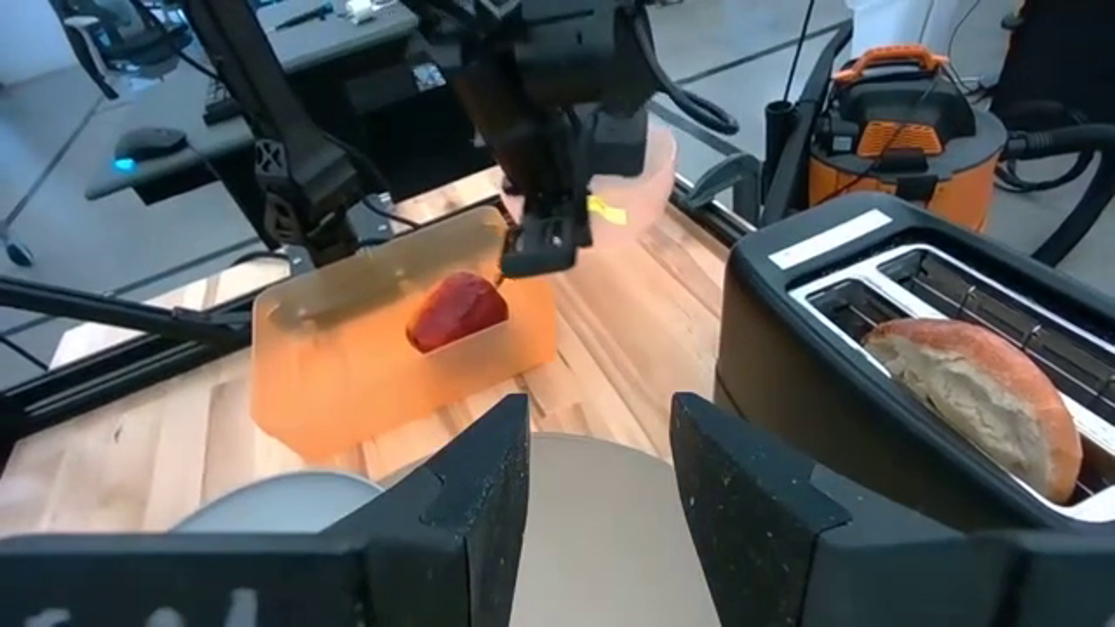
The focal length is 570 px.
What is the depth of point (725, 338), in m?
0.348
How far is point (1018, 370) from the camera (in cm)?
20.6
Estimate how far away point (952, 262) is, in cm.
28.7
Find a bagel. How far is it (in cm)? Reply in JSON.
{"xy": [976, 410], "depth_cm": 21.6}
